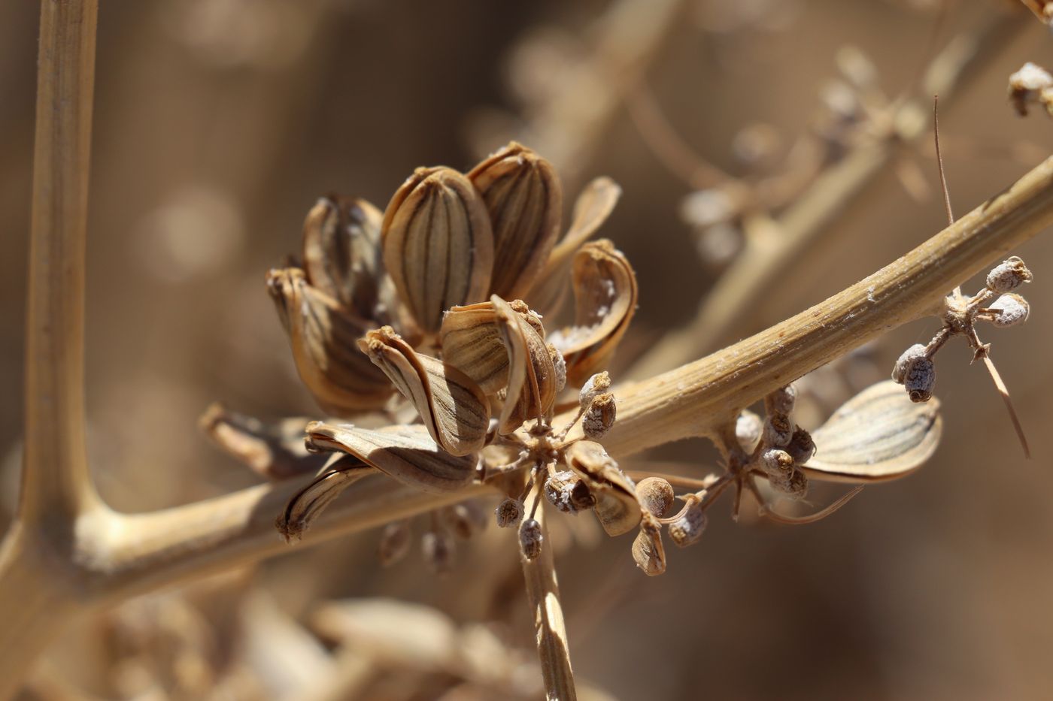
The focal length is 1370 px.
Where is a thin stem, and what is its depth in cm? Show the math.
Position in the image: (549, 616)
Edge pixels: (534, 491), (559, 700)
Size in the image = √((559 - 534)² + (700 - 491)²) = 210 px
Physical size ≈ 1.6 cm
Depth = focal length · physical size / size in the image = 1370 · 1.6 / 210 = 10.4 cm
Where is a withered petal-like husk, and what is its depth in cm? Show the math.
Position in the image: (398, 454)
Edge pixels: (308, 428), (474, 475)
Size in the image = √((474 - 308)² + (475 - 428)²) = 173 px
Physical size ≈ 1.3 cm
Depth = focal length · physical size / size in the image = 1370 · 1.3 / 173 = 10.3 cm
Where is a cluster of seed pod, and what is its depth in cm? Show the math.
Position in the image: (965, 325)
Edge pixels: (902, 385), (1027, 268)
Size in the image = √((1027 - 902)² + (385 - 268)²) = 171 px
Physical size ≈ 1.2 cm
Depth = focal length · physical size / size in the image = 1370 · 1.2 / 171 = 9.6 cm
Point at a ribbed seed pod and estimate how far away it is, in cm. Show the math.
Position in the image: (438, 244)
Edge pixels: (436, 168), (438, 328)
Size in the image = √((438 - 436)² + (328 - 168)²) = 160 px
Physical size ≈ 1.4 cm
Depth = focal length · physical size / size in the image = 1370 · 1.4 / 160 = 12.0 cm
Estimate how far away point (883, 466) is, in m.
0.109
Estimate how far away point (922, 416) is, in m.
0.113
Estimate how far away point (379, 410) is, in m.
0.123
